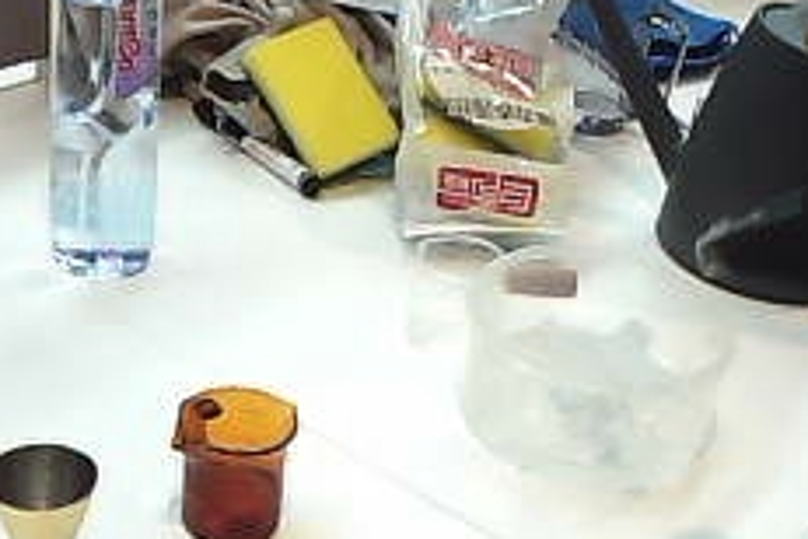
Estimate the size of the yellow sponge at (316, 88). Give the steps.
Real size ≈ 10.8 cm
Edges: (282, 32), (363, 163)
Size in pixels = √((363 − 282)² + (163 − 32)²) = 154 px
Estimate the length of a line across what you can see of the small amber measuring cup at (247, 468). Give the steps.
Real size ≈ 4.5 cm
Edges: (187, 457), (280, 475)
Size in pixels = √((280 − 187)² + (475 − 457)²) = 95 px
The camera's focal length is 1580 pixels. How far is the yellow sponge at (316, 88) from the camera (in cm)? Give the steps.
Distance from the camera = focal length × real size ÷ size in pixels = 1580 × 10.8 ÷ 154 = 110.8 cm
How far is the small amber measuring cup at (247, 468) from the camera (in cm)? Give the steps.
Distance from the camera = focal length × real size ÷ size in pixels = 1580 × 4.5 ÷ 95 = 74.8 cm
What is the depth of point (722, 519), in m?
0.874
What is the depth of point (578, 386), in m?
0.861
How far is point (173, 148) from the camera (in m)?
1.146
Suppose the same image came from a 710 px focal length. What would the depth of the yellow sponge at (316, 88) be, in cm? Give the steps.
Distance from the camera = focal length × real size ÷ size in pixels = 710 × 10.8 ÷ 154 = 49.8 cm
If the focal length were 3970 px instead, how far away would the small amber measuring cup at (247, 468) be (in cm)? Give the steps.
Distance from the camera = focal length × real size ÷ size in pixels = 3970 × 4.5 ÷ 95 = 188.1 cm
